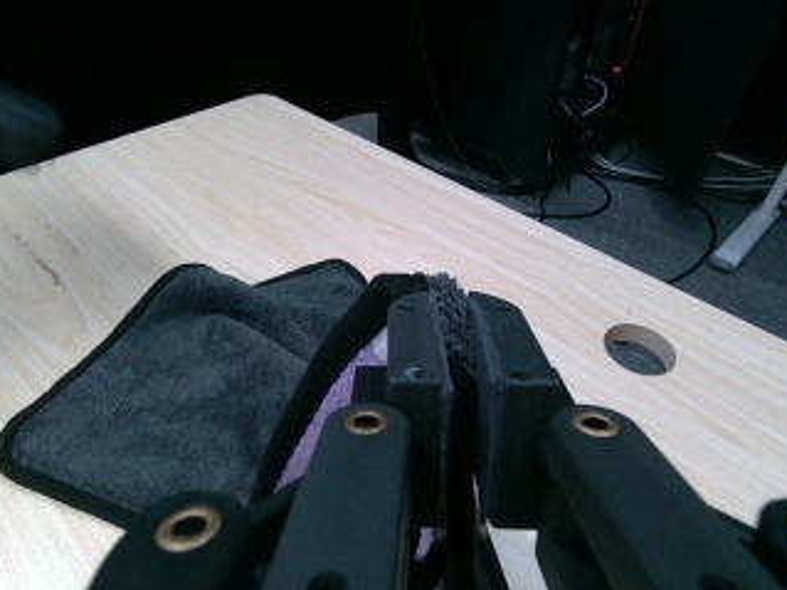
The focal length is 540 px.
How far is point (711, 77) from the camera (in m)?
1.480
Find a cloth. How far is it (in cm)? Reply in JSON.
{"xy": [181, 381], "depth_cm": 34.3}
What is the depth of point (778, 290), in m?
1.547
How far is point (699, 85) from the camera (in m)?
1.544
